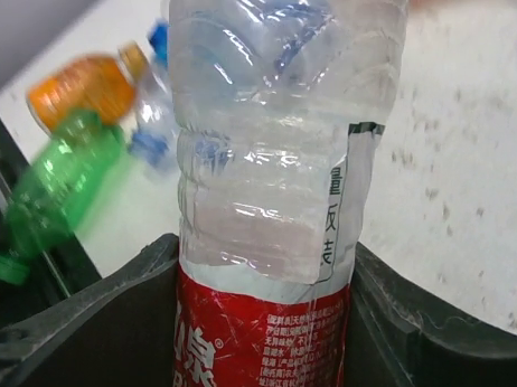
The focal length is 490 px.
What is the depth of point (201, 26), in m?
0.098
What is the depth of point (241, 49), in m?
0.095
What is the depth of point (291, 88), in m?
0.094
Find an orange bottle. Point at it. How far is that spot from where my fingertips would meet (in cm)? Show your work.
Where the fingertips would meet: pixel (258, 247), depth ~ 14.9 cm
Orange bottle: pixel (95, 84), depth ~ 44.7 cm
Ahead = object depth - fingertip depth = 44.7 - 14.9 = 29.8 cm
Right of the fingertips ~ -15.6 cm
Down from the fingertips ~ -11.3 cm
Straight-line distance = sqrt(ahead**2 + right**2 + down**2) = sqrt(29.8**2 + (-15.6)**2 + (-11.3)**2) = 35.5 cm
